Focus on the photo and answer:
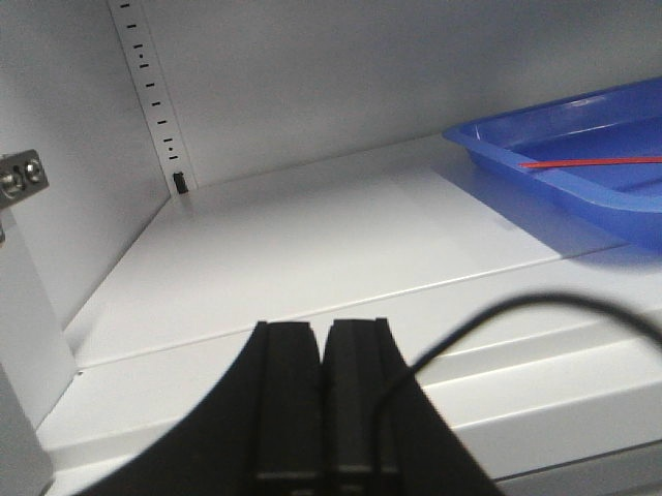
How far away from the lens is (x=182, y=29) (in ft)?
1.70

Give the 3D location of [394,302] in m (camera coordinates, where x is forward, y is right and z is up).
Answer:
(0.230, 0.033, -0.035)

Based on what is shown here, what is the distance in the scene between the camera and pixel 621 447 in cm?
16.0

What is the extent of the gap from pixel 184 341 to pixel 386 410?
172 mm

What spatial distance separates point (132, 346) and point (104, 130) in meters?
0.23

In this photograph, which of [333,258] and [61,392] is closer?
[61,392]

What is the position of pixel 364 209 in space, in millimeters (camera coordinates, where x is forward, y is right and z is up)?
(369, 31, 12)

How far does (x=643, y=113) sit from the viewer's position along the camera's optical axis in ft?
1.38

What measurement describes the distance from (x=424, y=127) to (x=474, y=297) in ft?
1.25

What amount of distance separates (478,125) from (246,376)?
37.3cm

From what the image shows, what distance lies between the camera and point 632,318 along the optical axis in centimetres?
18.7

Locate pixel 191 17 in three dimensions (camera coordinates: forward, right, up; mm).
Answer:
(514, -131, 209)

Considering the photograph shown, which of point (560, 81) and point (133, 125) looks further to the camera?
point (560, 81)

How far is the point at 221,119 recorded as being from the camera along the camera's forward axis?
0.55 m

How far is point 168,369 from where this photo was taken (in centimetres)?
21.4

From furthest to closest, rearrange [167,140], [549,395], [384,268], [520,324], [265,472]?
1. [167,140]
2. [384,268]
3. [520,324]
4. [549,395]
5. [265,472]

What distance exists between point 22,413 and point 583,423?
6.82 inches

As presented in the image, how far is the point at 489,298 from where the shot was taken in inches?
8.56

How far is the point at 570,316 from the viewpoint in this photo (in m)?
0.19

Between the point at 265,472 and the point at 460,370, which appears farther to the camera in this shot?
the point at 460,370

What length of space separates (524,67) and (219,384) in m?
0.56

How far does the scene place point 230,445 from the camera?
70 millimetres

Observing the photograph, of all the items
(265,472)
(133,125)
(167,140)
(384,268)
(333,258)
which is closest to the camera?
(265,472)
